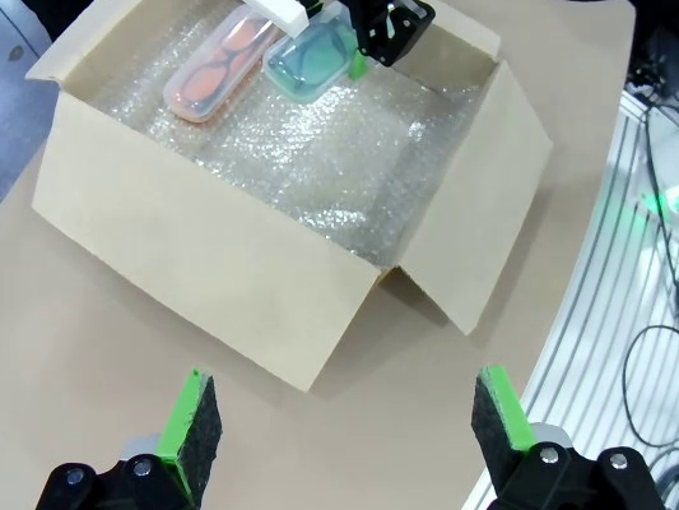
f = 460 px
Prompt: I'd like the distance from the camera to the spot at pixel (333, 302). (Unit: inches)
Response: 14.1 inches

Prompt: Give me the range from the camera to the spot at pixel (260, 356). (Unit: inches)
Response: 15.1 inches

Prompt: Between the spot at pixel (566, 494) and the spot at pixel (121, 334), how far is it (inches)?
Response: 16.1 inches

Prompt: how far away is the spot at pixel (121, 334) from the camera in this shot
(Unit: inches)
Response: 16.0 inches

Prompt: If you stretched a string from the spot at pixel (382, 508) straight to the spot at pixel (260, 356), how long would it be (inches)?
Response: 7.4 inches

